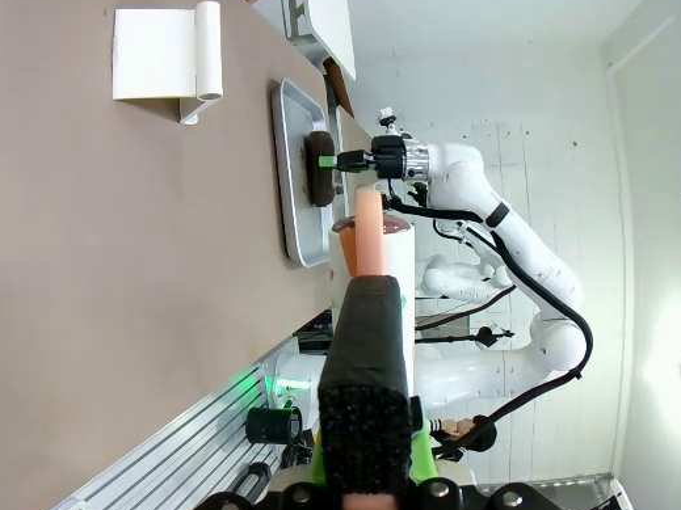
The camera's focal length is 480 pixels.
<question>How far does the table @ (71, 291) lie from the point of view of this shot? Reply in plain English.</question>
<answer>The camera is 35.0 cm from the table @ (71, 291).</answer>
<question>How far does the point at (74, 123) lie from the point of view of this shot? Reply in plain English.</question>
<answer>The camera is 36.0 cm from the point at (74, 123).</answer>
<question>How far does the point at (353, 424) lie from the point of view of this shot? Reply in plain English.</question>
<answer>The camera is 9.7 cm from the point at (353, 424).</answer>
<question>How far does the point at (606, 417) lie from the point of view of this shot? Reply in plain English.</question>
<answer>The camera is 362.6 cm from the point at (606, 417).</answer>
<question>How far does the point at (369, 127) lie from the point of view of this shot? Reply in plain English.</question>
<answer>The camera is 389.6 cm from the point at (369, 127).</answer>
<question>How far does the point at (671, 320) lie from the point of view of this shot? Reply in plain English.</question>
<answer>The camera is 266.3 cm from the point at (671, 320).</answer>
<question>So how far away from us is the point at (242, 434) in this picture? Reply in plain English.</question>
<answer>It's 91.2 cm away.</answer>
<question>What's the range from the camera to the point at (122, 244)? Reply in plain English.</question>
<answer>I'd say 42.2 cm.</answer>
